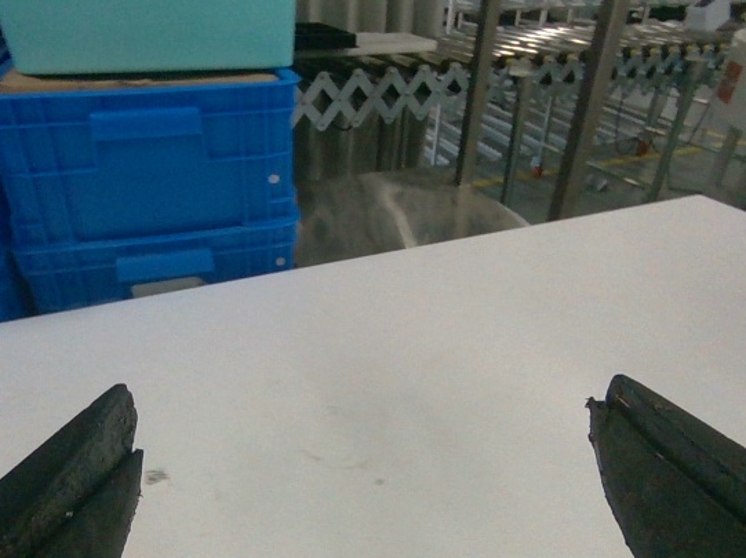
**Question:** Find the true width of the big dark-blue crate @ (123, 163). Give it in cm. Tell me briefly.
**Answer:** From the image, the width of the big dark-blue crate @ (123, 163) is estimated at 15.8 cm.

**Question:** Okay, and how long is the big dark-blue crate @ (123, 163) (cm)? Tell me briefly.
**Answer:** End to end, the big dark-blue crate @ (123, 163) spans about 29.3 cm.

